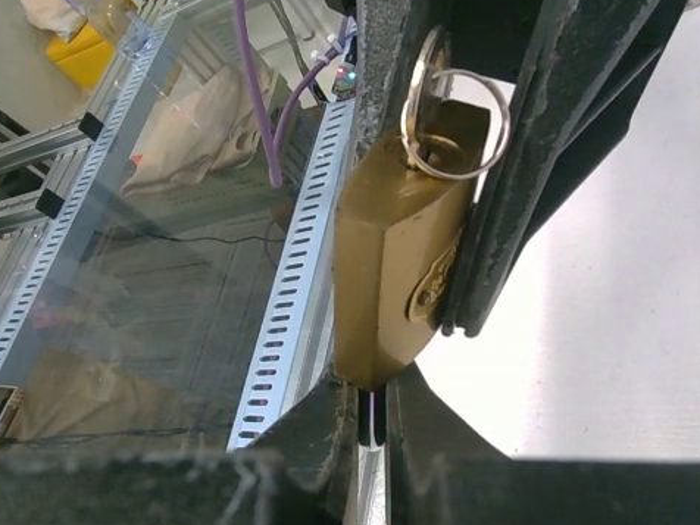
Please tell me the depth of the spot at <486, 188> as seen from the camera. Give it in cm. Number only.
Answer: 10.6
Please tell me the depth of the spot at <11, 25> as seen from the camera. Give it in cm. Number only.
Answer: 243.5
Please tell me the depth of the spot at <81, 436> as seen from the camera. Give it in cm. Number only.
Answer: 52.3
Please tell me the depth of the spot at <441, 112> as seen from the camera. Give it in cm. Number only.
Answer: 10.3
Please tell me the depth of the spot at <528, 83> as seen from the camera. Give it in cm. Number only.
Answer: 10.0
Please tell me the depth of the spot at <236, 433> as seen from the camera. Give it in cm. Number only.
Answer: 38.8
